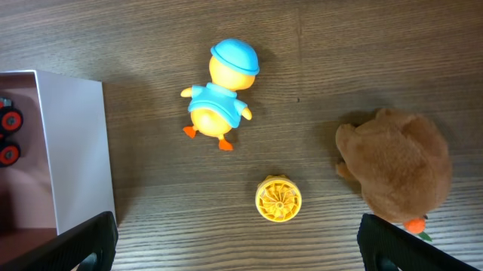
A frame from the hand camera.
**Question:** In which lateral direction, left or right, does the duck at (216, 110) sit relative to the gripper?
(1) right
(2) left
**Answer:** 2

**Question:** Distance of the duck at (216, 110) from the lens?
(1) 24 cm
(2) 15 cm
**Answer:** 1

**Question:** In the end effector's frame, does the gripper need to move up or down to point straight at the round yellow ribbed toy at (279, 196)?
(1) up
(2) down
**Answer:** 2

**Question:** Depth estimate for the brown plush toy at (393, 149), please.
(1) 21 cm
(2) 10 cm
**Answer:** 1

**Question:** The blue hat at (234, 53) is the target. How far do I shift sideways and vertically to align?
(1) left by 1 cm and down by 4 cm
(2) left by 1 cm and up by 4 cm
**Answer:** 2

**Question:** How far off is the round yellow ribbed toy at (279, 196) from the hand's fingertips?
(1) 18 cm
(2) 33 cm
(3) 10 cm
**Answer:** 1

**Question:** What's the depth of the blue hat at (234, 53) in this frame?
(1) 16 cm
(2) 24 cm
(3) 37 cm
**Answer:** 2

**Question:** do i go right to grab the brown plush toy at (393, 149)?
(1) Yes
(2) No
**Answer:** 1

